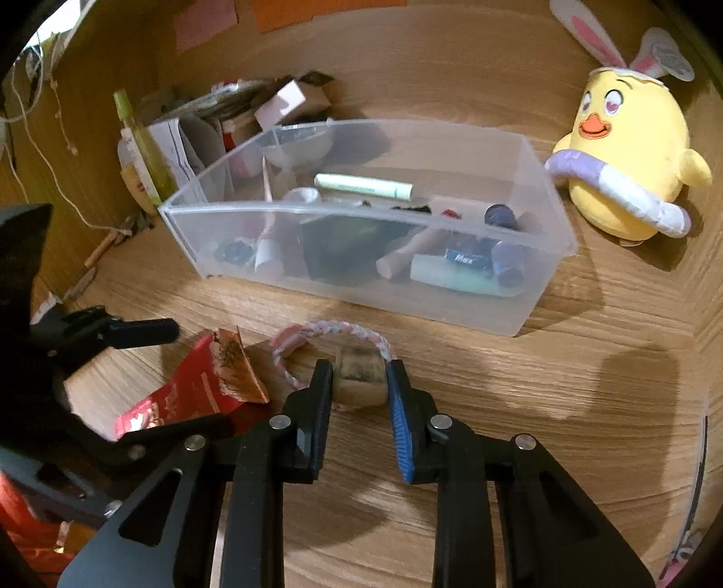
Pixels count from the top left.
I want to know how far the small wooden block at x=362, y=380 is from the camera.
About 117 mm.
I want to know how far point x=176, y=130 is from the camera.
About 228 mm.
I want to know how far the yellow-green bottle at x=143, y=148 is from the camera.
About 251 mm.
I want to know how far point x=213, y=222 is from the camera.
About 161 mm.
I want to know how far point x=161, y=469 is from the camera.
About 51 mm.
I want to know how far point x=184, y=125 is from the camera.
About 228 mm.
